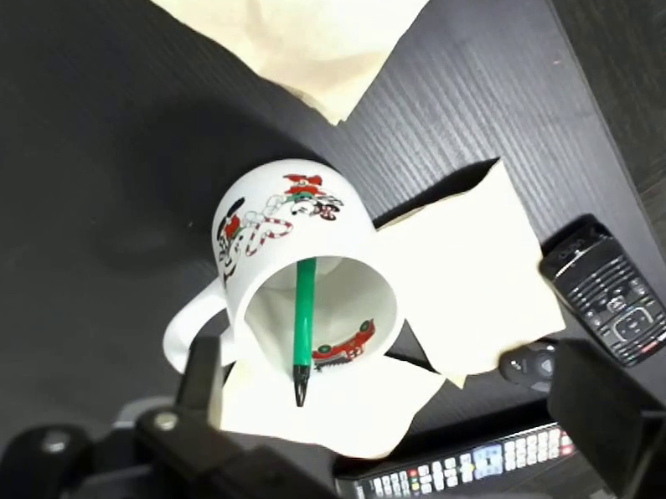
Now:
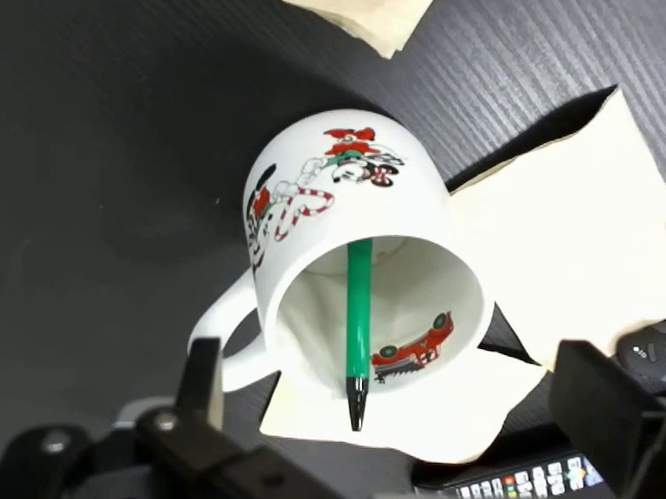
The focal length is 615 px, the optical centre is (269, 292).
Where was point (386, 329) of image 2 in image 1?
[323, 332]
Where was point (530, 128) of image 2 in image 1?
[436, 184]
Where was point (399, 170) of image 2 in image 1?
[340, 209]
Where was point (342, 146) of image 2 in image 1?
[297, 187]
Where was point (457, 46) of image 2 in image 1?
[385, 119]
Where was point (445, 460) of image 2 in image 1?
[362, 456]
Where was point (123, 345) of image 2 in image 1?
[96, 342]
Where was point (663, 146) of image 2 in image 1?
[533, 205]
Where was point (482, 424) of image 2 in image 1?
[388, 423]
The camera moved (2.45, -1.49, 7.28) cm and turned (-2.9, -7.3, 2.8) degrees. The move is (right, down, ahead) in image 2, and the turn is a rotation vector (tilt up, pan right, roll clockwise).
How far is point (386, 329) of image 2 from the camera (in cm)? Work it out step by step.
Match in image 1: (323, 332)
Lens distortion: small
With the camera's turn undone = (323, 332) rotated by (2.9, 7.3, -2.8) degrees = (404, 297)
Shift in y = 297 - 329 = -32 px
Pixels from centre = 297 - 292 = 5 px
Depth = (focal length * move down - pixels from centre * move ahead) / shift = (615 * (-1.49) - 5 * 7.28) / (-32) = (-916.35 - 36.4) / (-32) = -952.75 / (-32) = 29.8 cm
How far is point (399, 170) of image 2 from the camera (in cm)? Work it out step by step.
Match in image 1: (340, 209)
Lens distortion: small
With the camera's turn undone = (340, 209) rotated by (2.9, 7.3, -2.8) degrees = (417, 169)
Shift in x = 417 - 399 = 18 px
Pixels from centre = 417 - 269 = 148 px
Depth = (focal length * move right - pixels from centre * move ahead) / shift = (615 * 2.45 - 148 * 7.28) / 18 = (1506.75 - 1077.44) / 18 = 429.31 / 18 = 23.9 cm
